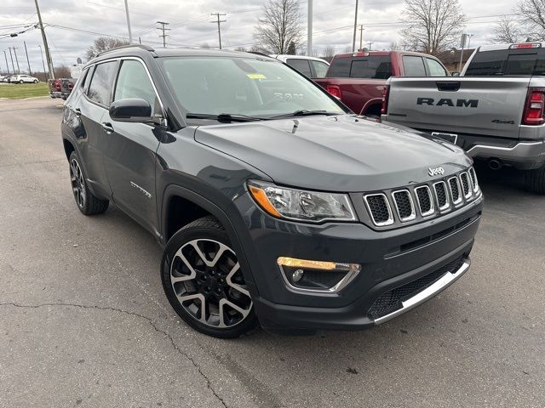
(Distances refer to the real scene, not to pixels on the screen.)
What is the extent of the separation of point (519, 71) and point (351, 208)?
727cm

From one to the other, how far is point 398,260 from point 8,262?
11.3 feet

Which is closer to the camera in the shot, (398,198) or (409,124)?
(398,198)

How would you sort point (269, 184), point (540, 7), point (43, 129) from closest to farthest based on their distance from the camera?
point (269, 184), point (43, 129), point (540, 7)

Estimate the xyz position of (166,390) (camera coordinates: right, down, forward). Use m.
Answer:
(-0.57, 1.00, 2.22)

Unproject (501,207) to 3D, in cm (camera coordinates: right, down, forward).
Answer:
(289, 5, 523)

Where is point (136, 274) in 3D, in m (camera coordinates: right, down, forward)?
(-1.15, 0.59, 3.50)

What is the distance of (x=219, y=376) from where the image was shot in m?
2.32

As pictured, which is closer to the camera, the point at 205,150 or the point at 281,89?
the point at 205,150

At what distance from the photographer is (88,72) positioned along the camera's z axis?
15.0ft

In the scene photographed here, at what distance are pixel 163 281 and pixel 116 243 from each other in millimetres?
1571

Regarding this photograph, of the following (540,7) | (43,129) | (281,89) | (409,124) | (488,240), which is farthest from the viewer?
(540,7)

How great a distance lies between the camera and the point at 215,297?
2562 mm

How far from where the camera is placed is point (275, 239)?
202 centimetres

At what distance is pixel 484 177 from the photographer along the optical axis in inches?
264

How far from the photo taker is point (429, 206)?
224cm

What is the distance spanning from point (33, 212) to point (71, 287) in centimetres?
229

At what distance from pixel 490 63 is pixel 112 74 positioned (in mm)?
6921

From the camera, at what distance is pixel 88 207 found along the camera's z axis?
4.75m

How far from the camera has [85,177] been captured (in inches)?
175

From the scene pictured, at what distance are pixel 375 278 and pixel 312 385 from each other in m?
0.73

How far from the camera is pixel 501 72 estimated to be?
762 centimetres

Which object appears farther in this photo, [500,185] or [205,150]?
[500,185]
